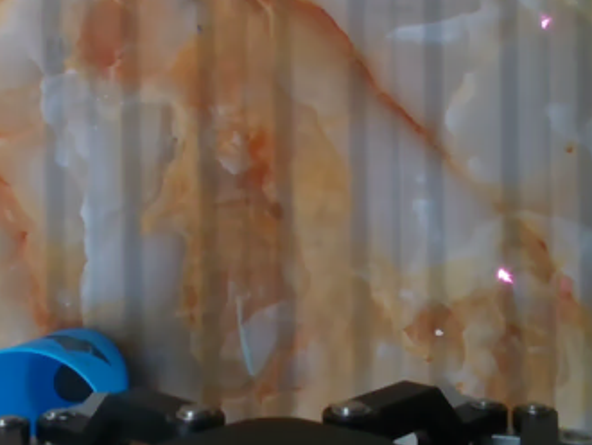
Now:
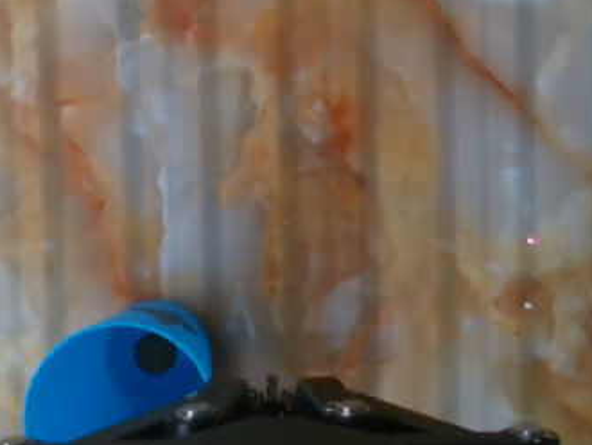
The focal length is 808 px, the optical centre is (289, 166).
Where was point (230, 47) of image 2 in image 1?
[152, 82]
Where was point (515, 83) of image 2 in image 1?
[424, 117]
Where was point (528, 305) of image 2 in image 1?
[439, 332]
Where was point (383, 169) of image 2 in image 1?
[298, 200]
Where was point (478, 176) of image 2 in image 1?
[390, 207]
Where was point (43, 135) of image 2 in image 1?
out of view
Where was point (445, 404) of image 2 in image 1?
hidden
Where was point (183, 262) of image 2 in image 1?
[105, 291]
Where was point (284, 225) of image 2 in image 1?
[203, 254]
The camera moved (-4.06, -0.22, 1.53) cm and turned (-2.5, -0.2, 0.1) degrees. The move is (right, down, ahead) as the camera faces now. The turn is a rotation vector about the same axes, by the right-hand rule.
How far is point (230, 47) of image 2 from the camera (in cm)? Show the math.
In image 1: (152, 82)
Lens distortion: small
Corrected for the turn = (152, 82) rotated by (2.5, 0.2, -0.1) degrees = (154, 46)
Shift in x = 154 - 230 = -76 px
Pixels from centre = 154 - 289 = -135 px
Depth = (focal length * move right - pixels from centre * move ahead) / shift = (808 * (-4.06) - (-135) * 1.53) / (-76) = (-3280.48 - (-206.55)) / (-76) = -3073.93 / (-76) = 40.4 cm
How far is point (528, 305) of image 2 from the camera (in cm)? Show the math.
In image 1: (439, 332)
Lens distortion: small
Corrected for the turn = (439, 332) rotated by (2.5, 0.2, -0.1) degrees = (441, 295)
Shift in x = 441 - 528 = -87 px
Pixels from centre = 441 - 289 = 152 px
Depth = (focal length * move right - pixels from centre * move ahead) / shift = (808 * (-4.06) - 152 * 1.53) / (-87) = (-3280.48 - 232.56) / (-87) = -3513.04 / (-87) = 40.4 cm
